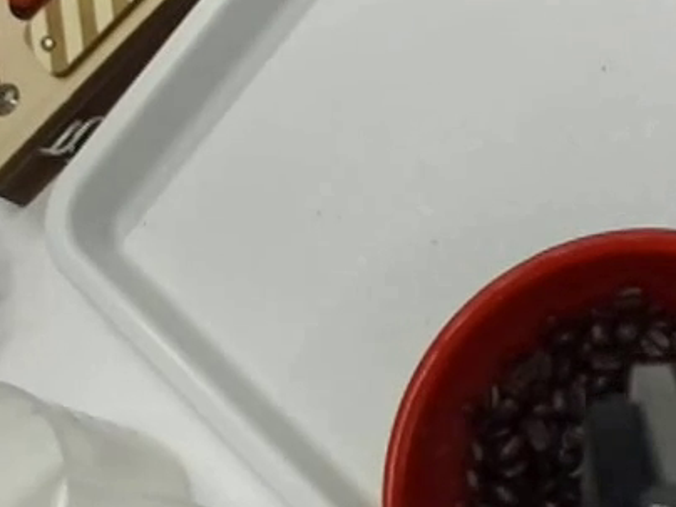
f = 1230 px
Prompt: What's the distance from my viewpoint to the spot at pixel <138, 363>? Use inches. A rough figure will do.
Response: Close to 20 inches.

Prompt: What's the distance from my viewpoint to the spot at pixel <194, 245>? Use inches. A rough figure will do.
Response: Close to 20 inches.

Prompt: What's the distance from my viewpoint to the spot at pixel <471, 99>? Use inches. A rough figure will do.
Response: Close to 19 inches.

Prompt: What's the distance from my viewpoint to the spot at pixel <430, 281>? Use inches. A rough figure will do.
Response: Close to 18 inches.

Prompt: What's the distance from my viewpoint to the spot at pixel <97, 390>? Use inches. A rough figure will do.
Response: Close to 20 inches.

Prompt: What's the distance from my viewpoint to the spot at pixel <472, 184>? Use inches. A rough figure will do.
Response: Close to 18 inches.

